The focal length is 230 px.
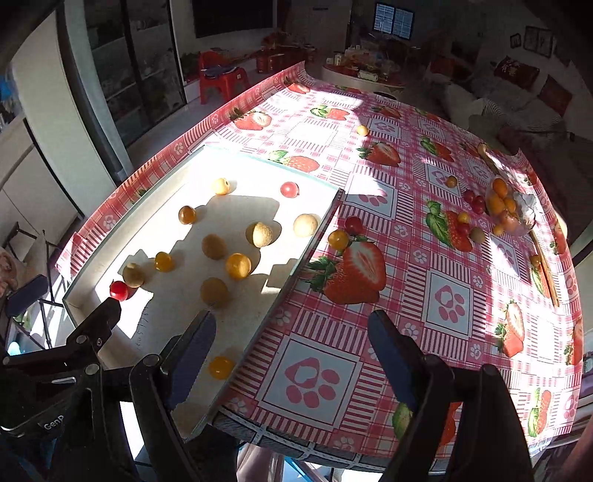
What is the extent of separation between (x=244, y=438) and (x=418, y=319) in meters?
0.200

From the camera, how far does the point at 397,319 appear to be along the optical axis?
20.2 cm

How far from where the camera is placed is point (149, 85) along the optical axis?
47.11 inches

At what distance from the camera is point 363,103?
48.7cm

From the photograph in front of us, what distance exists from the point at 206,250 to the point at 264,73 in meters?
3.248

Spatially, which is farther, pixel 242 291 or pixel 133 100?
pixel 133 100

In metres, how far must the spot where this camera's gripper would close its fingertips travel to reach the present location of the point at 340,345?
0.088

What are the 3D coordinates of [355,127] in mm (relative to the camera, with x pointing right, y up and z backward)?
(133, 256, -400)

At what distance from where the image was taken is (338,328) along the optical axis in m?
0.198

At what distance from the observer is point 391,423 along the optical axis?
0.147m

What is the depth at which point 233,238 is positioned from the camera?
9.57 inches

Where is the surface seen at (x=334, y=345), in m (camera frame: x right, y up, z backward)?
(0.039, -0.082, -0.190)

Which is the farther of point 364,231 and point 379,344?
point 364,231

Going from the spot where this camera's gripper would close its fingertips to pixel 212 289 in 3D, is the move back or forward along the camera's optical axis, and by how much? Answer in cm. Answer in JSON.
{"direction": "forward", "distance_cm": 5.9}

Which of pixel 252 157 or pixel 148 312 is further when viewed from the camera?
pixel 252 157

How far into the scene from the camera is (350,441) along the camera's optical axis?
0.139 metres

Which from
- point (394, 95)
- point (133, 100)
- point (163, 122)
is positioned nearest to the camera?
point (133, 100)

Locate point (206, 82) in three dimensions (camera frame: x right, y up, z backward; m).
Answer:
(-0.768, 1.556, -1.546)

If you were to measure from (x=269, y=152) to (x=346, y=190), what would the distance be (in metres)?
0.139

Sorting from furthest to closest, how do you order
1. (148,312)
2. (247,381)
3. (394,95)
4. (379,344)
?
(394,95)
(148,312)
(247,381)
(379,344)

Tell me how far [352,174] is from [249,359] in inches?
11.03

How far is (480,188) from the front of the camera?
0.328 meters

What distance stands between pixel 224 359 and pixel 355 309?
0.128 metres

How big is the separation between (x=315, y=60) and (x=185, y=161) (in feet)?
13.922

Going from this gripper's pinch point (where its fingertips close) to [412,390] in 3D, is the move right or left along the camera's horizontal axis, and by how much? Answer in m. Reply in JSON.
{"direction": "right", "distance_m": 0.040}

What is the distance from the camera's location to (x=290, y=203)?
0.273 meters

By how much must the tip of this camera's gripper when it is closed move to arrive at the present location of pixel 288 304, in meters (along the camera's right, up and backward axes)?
(-0.003, -0.011, -0.081)
